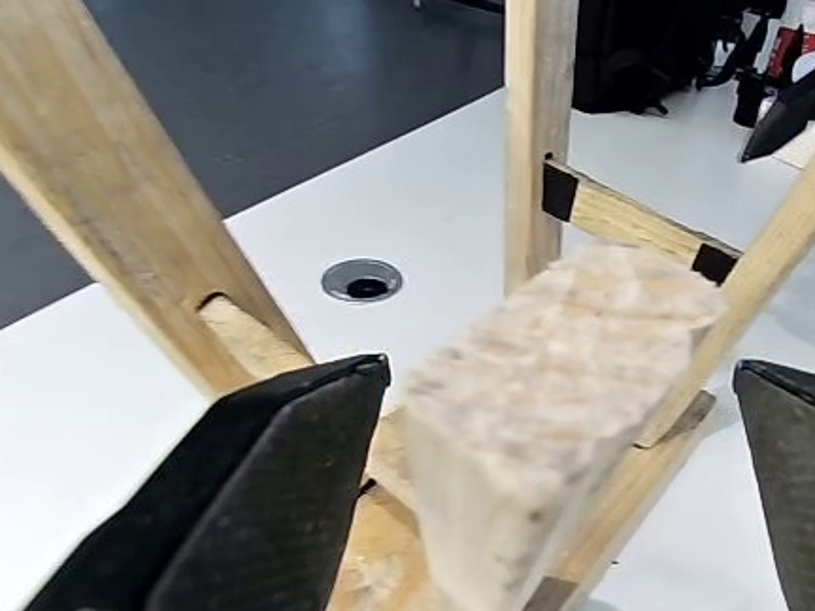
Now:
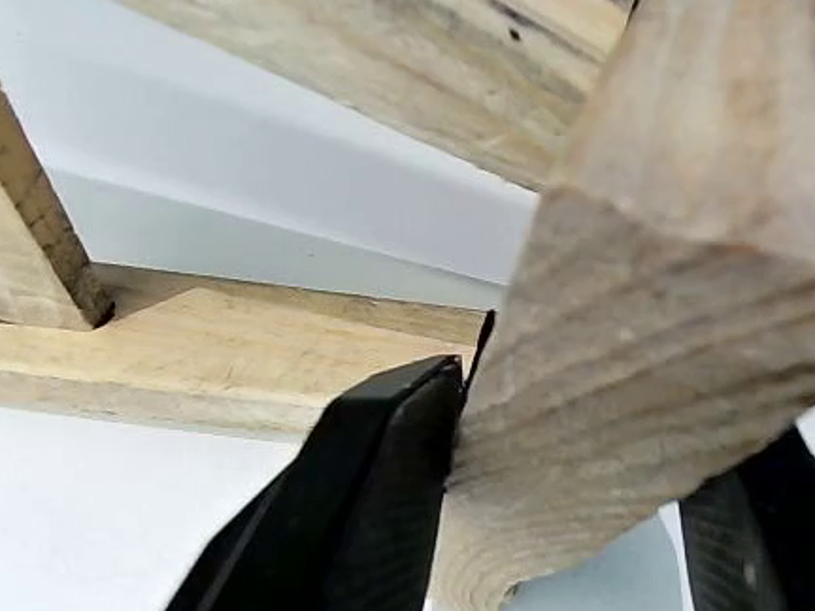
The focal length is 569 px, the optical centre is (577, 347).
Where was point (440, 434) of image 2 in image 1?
on the gripper
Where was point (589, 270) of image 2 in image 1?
moved
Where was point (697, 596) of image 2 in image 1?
on the gripper
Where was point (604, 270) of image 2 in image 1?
moved
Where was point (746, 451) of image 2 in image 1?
on the gripper
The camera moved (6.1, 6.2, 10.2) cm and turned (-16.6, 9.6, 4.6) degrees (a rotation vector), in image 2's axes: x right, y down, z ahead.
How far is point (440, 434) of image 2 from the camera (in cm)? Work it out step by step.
In image 1: it moves with the camera, so can't triangulate
Depth ~ 8.1 cm
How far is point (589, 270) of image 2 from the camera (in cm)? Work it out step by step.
In image 1: it moved, so can't triangulate
Depth ~ 5.4 cm
